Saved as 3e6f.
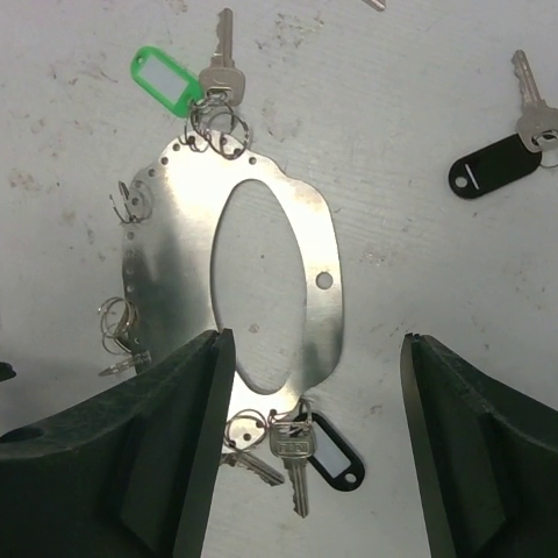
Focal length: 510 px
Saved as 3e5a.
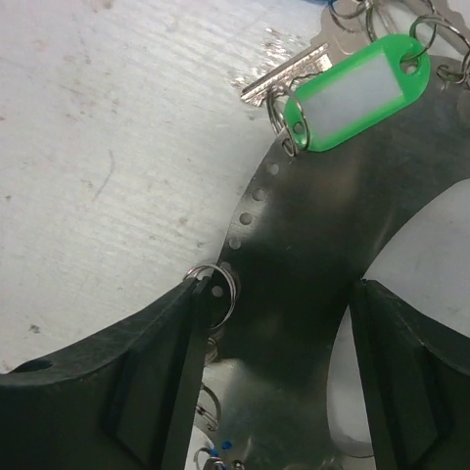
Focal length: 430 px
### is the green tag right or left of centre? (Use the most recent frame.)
right

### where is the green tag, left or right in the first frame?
left

